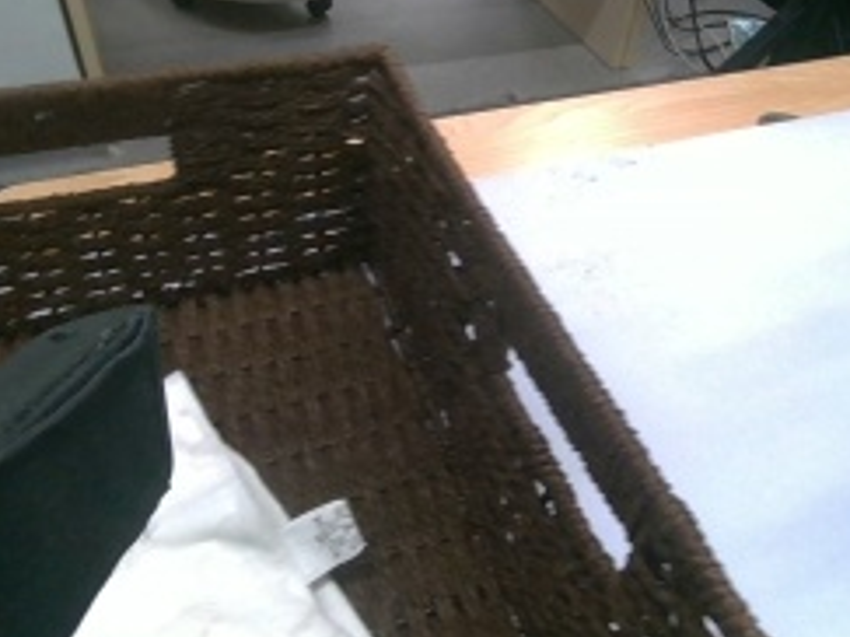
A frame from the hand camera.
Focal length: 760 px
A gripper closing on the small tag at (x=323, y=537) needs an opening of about 0.024 m.
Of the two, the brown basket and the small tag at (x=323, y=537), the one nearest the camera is the small tag.
